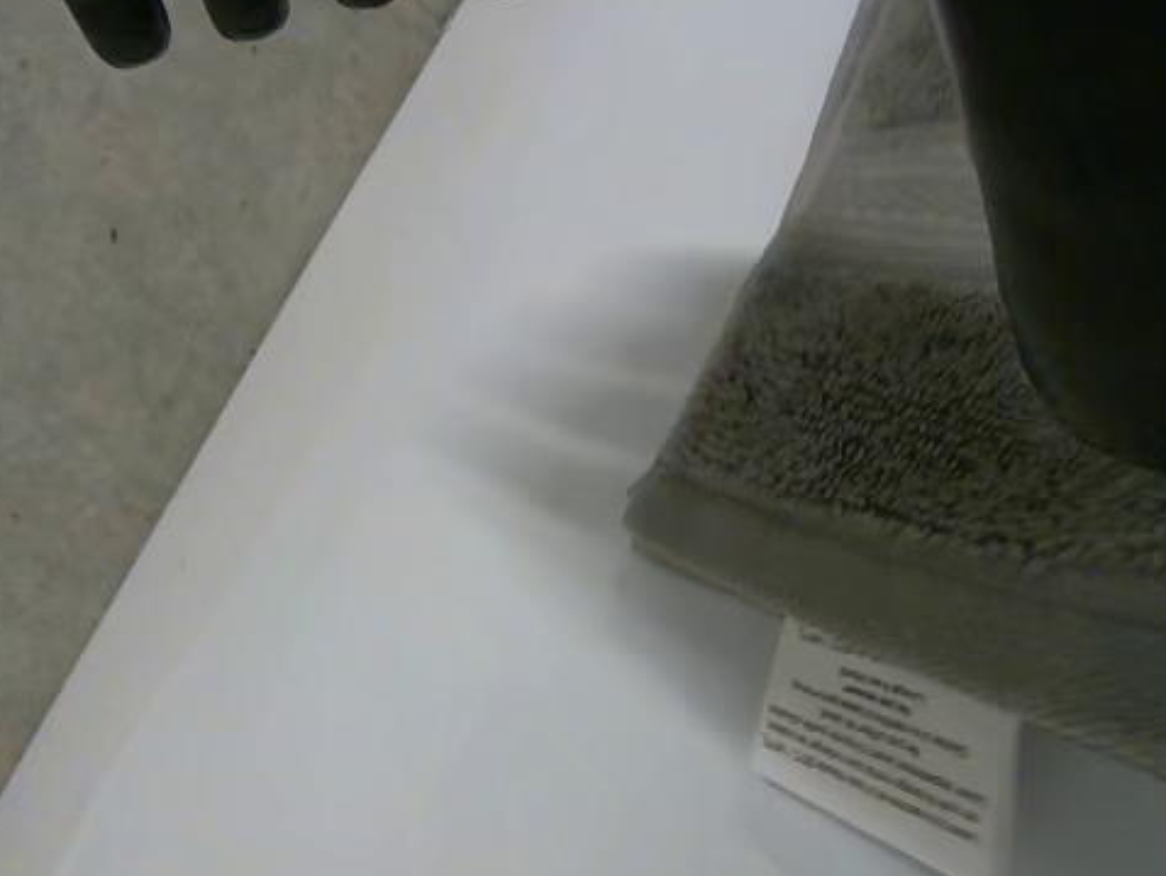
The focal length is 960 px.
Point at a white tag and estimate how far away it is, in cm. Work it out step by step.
Position in the image: (889, 745)
Edge pixels: (857, 829), (925, 678)
Size in the image = √((925 − 857)² + (829 − 678)²) = 166 px
Real size ≈ 2.5 cm
Depth = focal length × real size / size in the image = 960 × 2.5 / 166 = 14.5 cm
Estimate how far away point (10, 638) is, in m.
0.513
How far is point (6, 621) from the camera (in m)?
0.511
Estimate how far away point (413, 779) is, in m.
0.239
